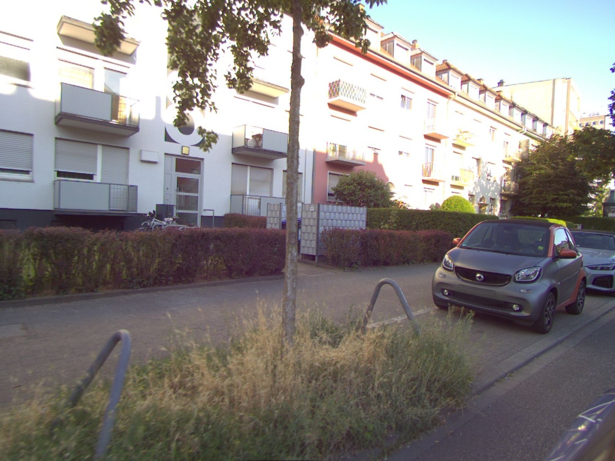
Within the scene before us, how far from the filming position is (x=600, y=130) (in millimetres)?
14121

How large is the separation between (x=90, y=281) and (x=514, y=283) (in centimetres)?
666

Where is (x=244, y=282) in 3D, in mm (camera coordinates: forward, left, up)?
(7538, 1263, -1004)

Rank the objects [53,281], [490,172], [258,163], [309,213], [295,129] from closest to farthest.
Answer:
[295,129]
[53,281]
[309,213]
[258,163]
[490,172]

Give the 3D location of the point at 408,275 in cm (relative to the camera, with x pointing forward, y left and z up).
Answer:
(970, -249, -108)

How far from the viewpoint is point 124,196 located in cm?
1322

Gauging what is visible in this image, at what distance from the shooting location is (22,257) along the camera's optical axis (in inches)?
205

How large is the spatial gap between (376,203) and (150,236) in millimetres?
13433

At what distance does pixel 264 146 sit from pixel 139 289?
10.7 meters

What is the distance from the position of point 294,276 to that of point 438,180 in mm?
21886

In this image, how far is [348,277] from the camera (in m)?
8.91

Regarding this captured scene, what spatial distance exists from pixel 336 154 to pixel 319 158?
0.85 meters

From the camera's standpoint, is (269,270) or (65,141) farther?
(65,141)

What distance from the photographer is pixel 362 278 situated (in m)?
8.92

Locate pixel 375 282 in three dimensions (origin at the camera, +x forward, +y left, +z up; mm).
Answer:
(8490, -1475, -1096)

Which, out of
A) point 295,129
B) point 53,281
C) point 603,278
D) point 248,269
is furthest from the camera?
point 603,278

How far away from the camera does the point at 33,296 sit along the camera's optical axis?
17.8ft

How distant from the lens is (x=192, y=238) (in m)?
6.86

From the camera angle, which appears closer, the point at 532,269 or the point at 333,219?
the point at 532,269

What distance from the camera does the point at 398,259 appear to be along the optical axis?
1178cm

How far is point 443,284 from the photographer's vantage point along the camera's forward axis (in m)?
6.34

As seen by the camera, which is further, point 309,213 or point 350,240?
point 309,213

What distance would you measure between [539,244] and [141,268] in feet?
23.3
